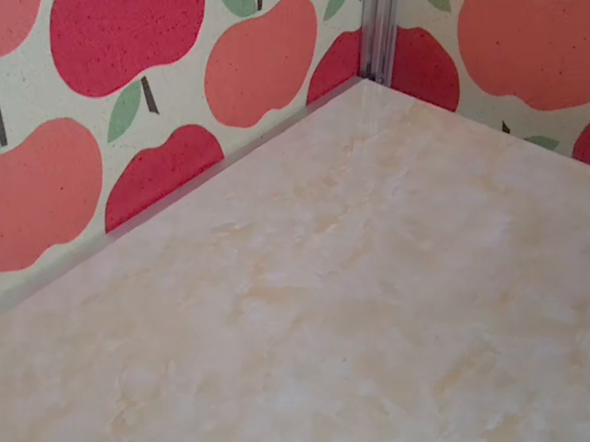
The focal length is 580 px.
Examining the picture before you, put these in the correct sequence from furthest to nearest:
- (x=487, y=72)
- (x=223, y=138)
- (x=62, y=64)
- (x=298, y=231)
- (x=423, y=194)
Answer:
1. (x=487, y=72)
2. (x=223, y=138)
3. (x=423, y=194)
4. (x=298, y=231)
5. (x=62, y=64)

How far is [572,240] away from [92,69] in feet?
1.60

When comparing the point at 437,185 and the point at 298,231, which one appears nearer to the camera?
the point at 298,231

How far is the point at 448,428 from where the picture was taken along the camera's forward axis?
1.523ft

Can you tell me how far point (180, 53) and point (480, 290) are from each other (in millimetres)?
383

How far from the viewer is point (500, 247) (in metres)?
0.61

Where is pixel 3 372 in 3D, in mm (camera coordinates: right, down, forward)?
(-268, 129, 487)

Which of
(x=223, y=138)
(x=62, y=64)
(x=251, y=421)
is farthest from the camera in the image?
(x=223, y=138)

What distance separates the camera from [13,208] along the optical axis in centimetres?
55.8

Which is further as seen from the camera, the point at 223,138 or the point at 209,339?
the point at 223,138

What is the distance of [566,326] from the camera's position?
0.54 m

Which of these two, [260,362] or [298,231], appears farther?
[298,231]

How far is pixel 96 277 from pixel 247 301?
0.532ft

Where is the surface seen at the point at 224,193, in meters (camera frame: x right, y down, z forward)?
(-0.085, -0.029, 0.681)

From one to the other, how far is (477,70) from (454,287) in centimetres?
35.2

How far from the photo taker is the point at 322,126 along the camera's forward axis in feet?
2.55

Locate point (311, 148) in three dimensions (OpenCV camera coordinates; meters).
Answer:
(0.013, -0.078, 0.738)

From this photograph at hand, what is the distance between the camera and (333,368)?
0.50 meters

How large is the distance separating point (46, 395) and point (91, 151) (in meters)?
0.25

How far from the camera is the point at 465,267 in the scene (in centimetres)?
59.2

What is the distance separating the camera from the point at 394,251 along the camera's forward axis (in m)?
0.61

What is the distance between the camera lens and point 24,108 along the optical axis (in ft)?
1.76

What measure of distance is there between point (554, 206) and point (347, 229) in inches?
7.99
